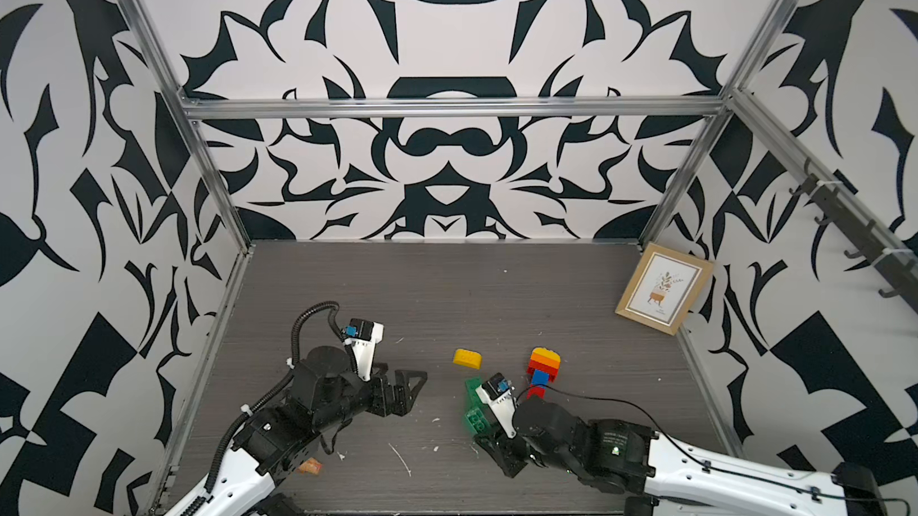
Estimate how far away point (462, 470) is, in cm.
84.4
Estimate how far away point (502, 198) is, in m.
1.161
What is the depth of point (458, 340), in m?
1.037
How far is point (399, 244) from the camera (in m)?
1.252
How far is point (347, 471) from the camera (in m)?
0.843
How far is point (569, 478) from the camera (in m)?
0.838
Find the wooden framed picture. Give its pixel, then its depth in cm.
(666, 283), 100.9 cm
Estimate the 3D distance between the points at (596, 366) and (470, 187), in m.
0.549
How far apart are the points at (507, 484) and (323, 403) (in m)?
0.456
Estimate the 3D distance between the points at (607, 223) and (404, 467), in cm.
87.5
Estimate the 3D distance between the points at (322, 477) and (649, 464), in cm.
59.9
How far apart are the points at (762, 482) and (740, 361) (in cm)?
55.4
